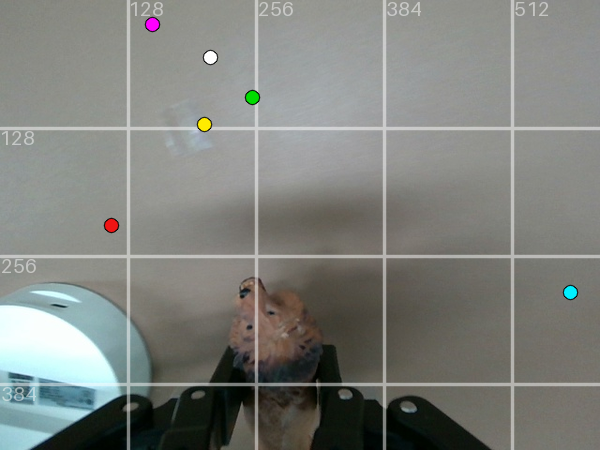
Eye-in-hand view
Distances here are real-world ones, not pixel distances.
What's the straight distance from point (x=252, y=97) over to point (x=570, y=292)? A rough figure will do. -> approximately 22 centimetres
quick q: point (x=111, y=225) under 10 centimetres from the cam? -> nope
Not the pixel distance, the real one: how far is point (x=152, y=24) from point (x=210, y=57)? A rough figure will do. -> approximately 4 centimetres
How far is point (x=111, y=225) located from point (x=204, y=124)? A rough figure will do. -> approximately 8 centimetres
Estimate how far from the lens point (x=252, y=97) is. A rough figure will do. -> approximately 20 centimetres
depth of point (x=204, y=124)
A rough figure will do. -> approximately 21 centimetres
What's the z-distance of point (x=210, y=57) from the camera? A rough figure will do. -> approximately 20 centimetres
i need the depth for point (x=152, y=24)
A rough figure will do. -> approximately 20 centimetres
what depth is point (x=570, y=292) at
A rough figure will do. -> approximately 22 centimetres
